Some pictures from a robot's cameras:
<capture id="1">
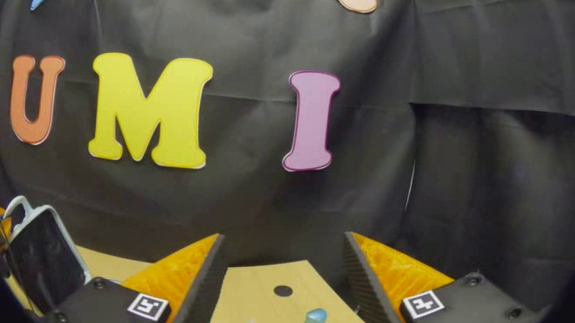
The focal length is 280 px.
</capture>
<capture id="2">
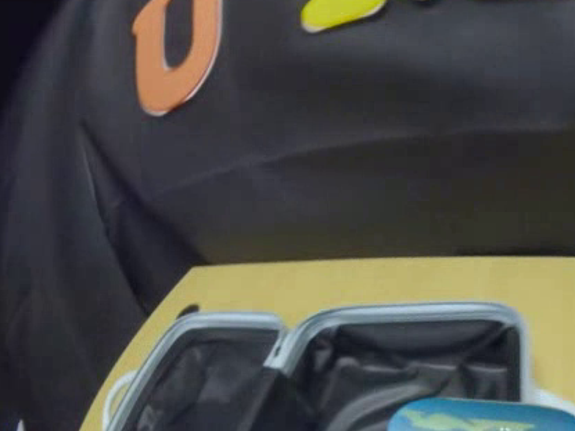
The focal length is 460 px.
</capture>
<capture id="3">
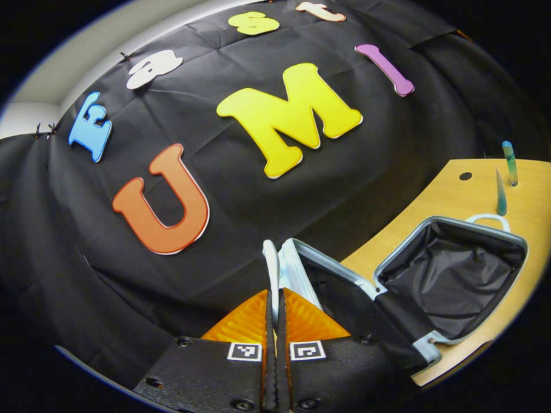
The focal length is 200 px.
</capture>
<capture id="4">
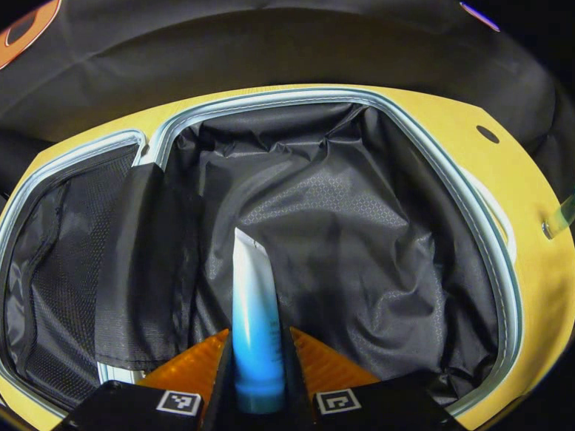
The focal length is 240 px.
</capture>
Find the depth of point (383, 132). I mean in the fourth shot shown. 7.9 in
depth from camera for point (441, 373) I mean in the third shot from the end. 15.1 in
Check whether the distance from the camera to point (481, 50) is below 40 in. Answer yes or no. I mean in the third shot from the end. Yes
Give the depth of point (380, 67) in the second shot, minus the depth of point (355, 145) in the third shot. 4.3 in
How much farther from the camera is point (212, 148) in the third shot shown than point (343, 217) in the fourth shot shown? 10.1 in
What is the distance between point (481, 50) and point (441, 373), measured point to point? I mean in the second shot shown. 17.1 in
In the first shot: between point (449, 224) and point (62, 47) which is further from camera Point (449, 224)
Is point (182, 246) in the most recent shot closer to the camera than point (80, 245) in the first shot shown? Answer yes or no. Yes
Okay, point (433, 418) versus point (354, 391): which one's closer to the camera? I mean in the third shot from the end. Point (433, 418)
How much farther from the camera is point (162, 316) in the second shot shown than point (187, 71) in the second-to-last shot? 13.4 in
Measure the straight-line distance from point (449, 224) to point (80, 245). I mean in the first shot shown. 47.5 in
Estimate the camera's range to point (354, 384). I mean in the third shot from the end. 16.3 in
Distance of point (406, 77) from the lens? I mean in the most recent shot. 12.9 in
